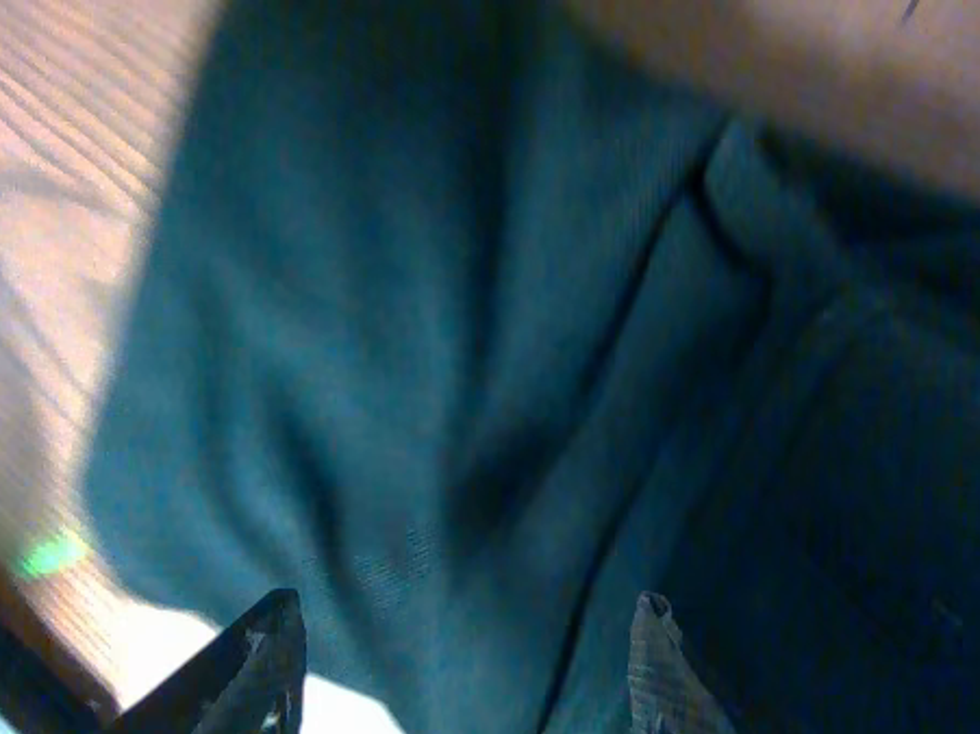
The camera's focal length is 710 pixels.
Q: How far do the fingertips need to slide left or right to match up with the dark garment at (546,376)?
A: Approximately 0.7 in right.
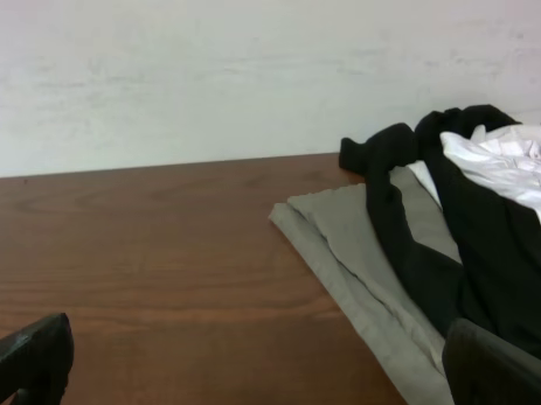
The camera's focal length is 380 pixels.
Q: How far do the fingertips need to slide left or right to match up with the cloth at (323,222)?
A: Approximately 2.7 in right.
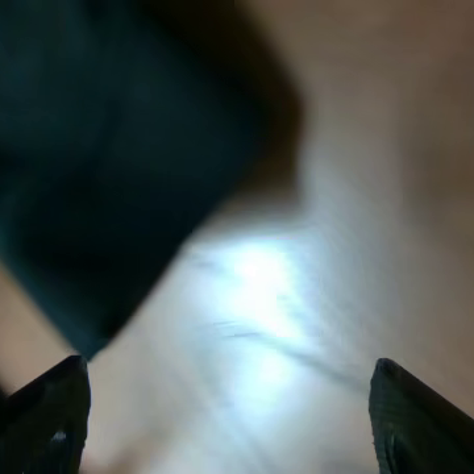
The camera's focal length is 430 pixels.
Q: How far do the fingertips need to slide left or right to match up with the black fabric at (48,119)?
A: Approximately 3.6 in left.
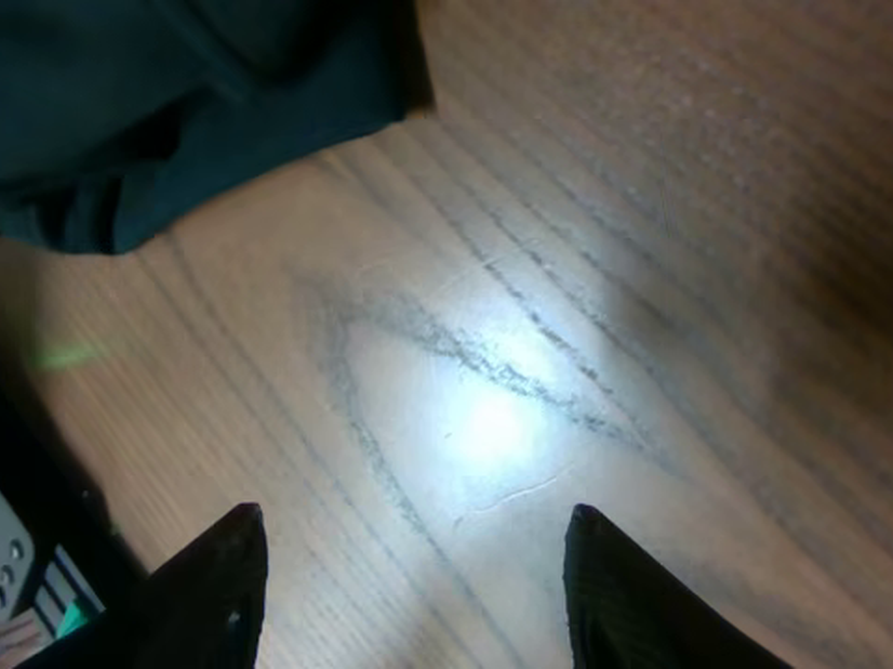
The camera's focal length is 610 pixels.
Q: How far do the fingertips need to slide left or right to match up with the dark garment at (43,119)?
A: Approximately 4.4 in left.
